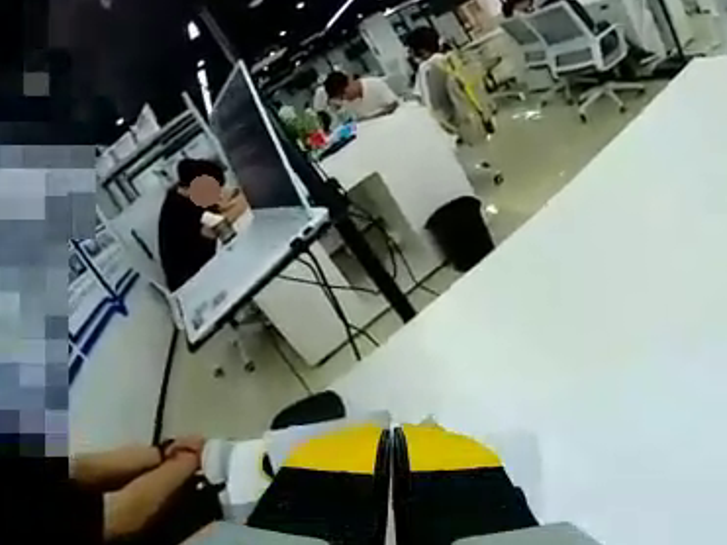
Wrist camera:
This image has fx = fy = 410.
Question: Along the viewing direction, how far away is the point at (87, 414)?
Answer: 178 cm

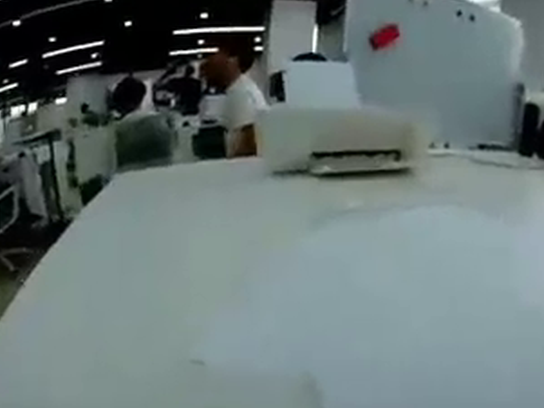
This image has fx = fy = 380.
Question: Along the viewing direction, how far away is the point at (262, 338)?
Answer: 24 cm

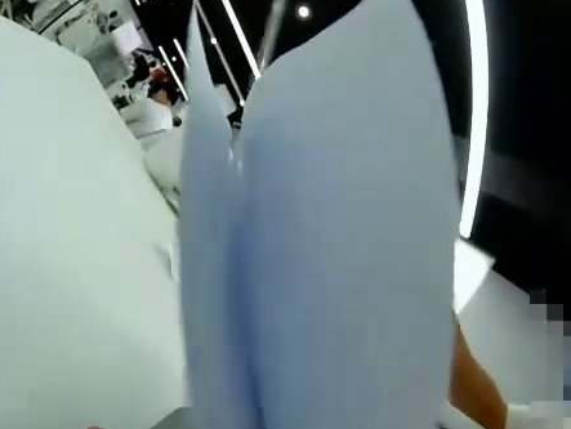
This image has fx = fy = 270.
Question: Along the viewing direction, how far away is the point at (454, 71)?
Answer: 160 cm

